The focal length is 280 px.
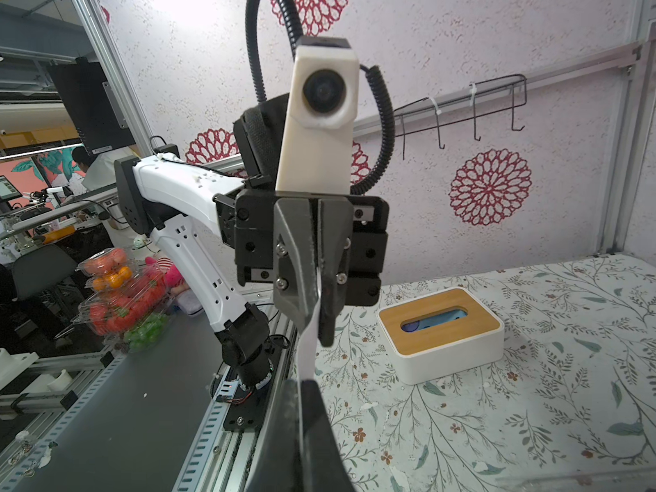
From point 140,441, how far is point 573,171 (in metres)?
1.029

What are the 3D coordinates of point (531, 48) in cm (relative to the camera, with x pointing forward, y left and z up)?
(56.7, -38.7, 35.5)

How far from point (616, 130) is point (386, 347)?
2.041 ft

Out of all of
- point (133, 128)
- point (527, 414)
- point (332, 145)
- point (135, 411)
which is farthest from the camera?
point (133, 128)

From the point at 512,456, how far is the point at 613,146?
2.033ft

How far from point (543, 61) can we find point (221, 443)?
2.902 ft

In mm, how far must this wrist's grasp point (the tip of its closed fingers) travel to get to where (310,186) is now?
120

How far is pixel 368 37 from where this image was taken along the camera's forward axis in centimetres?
56.6

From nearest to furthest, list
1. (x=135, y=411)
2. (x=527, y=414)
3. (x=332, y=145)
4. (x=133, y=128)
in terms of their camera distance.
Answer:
(x=332, y=145) → (x=527, y=414) → (x=135, y=411) → (x=133, y=128)

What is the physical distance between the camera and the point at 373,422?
17.21 inches

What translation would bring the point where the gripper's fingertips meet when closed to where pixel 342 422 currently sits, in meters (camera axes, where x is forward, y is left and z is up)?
(0.349, -0.029, -0.212)

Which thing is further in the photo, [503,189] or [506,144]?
[503,189]

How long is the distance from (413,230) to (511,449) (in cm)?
45.7

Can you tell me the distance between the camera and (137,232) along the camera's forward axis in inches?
15.98

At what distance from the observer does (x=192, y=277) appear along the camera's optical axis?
433 millimetres

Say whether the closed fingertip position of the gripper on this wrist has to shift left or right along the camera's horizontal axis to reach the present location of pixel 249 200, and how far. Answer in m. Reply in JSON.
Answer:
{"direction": "left", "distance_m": 0.040}

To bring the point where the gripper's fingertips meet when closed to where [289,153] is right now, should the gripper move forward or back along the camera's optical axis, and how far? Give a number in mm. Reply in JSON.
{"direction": "forward", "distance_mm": 69}

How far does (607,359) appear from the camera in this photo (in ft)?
1.507

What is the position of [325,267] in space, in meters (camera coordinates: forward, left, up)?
(0.129, 0.002, -0.009)

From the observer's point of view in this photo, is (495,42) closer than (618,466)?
No

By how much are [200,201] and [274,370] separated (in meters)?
0.361

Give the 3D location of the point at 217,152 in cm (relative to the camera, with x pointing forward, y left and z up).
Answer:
(67.8, 28.7, 22.5)

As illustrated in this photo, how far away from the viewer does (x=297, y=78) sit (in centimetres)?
12.8

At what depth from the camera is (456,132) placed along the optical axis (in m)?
0.635

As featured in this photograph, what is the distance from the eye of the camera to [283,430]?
71 mm

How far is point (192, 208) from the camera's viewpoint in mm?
345
